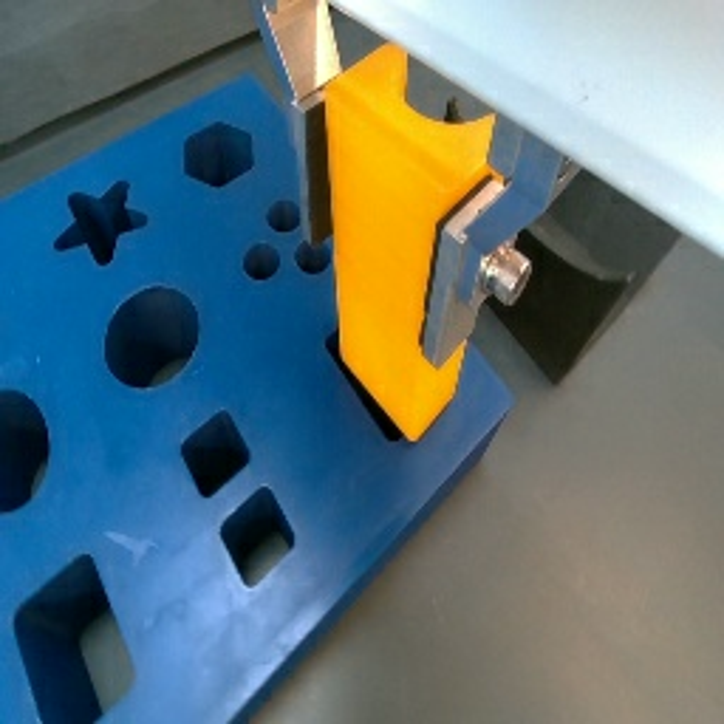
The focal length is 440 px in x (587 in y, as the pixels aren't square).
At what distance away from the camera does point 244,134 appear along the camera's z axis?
0.873 feet

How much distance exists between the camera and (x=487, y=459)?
0.244 metres

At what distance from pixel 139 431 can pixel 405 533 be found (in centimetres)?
11.8

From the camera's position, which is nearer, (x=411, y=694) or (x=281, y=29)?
(x=281, y=29)

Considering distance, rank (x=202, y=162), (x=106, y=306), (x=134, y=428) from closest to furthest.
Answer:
(x=134, y=428)
(x=106, y=306)
(x=202, y=162)

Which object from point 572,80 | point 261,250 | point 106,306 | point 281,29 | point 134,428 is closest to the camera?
point 572,80

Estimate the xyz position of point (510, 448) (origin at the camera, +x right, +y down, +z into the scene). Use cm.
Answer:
(8.8, 3.5, 24.8)

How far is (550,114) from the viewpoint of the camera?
7.0cm

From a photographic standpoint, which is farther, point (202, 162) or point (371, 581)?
point (202, 162)

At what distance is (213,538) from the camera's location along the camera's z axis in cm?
17.1

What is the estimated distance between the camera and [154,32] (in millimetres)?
342

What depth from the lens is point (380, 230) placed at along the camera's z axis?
5.20 inches

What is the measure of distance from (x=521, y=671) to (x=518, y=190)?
7.07 inches

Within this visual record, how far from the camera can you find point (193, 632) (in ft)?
0.517

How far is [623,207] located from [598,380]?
91mm

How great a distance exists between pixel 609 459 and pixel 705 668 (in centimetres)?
8.2

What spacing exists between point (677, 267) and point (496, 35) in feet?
1.035

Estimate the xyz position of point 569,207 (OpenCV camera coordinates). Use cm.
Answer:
(15.0, -8.2, 30.6)

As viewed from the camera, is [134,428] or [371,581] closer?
[134,428]

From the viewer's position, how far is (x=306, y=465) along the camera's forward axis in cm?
18.5

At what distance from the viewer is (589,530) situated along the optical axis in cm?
23.2

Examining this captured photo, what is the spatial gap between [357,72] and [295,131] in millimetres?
22

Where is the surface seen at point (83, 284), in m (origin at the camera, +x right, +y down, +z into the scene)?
(-0.132, -0.029, 0.214)
